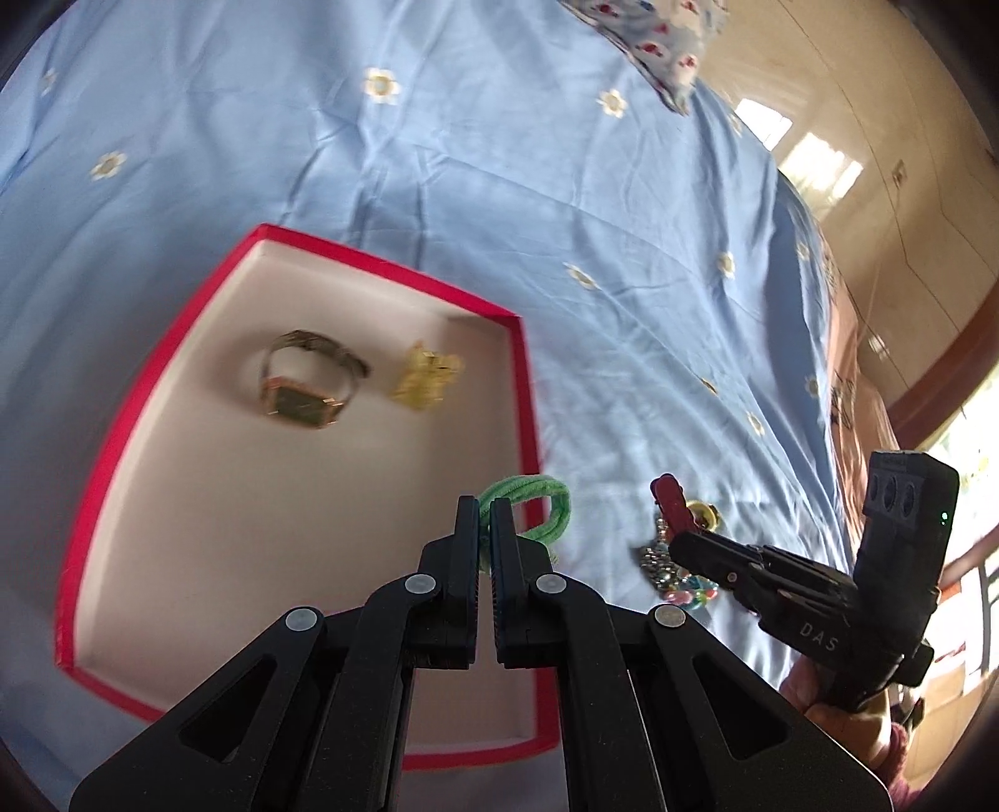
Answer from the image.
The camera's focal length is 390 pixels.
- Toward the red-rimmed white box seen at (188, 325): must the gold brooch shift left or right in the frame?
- left
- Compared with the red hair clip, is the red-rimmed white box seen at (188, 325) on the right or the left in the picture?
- left
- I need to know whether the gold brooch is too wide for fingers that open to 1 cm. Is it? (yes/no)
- yes
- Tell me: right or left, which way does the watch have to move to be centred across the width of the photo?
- right
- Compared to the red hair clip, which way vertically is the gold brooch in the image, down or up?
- up
